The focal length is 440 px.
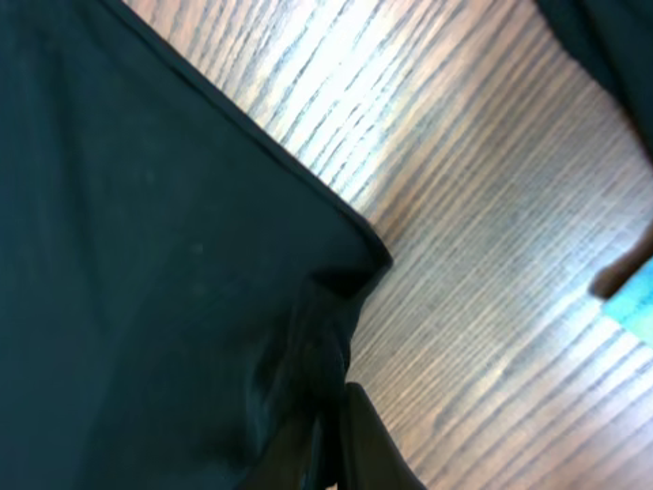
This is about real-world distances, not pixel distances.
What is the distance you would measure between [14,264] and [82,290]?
0.041 m

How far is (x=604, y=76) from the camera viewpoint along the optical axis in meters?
0.154

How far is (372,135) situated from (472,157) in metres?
0.042

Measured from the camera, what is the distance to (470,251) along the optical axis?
190mm

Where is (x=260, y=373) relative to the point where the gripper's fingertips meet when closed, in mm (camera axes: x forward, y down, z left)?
(140, 34, 35)

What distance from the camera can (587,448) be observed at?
0.695 ft

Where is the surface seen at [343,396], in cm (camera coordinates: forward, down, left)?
(8.1, 2.8, -0.3)

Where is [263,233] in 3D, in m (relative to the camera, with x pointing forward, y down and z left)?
(0.209, -0.005, 0.030)

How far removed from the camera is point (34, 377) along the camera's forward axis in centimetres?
26.2

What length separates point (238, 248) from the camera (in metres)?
0.214

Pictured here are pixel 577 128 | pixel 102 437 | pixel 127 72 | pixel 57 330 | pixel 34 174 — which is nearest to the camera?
pixel 577 128

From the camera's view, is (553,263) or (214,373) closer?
(553,263)

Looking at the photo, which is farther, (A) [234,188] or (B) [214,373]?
(B) [214,373]

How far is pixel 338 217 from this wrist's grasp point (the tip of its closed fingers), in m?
0.113

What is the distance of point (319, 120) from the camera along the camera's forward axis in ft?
0.607

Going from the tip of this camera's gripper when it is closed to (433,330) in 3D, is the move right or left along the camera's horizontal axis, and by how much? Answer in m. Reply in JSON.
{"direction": "right", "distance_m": 0.050}

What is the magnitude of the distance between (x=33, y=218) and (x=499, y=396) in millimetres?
251

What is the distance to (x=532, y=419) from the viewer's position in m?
0.213

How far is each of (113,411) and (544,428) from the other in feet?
0.785

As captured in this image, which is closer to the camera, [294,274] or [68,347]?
[294,274]

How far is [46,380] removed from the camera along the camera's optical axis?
10.30 inches

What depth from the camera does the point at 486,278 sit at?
193 mm

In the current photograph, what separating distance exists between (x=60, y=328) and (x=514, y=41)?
0.265 metres

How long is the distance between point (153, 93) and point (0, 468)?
0.894 feet

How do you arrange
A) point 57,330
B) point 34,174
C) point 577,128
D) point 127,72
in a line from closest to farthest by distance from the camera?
1. point 577,128
2. point 127,72
3. point 34,174
4. point 57,330

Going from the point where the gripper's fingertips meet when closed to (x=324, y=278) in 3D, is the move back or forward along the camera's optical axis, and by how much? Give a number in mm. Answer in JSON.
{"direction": "forward", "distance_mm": 115}

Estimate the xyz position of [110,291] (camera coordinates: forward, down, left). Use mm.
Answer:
(233, 25, 114)
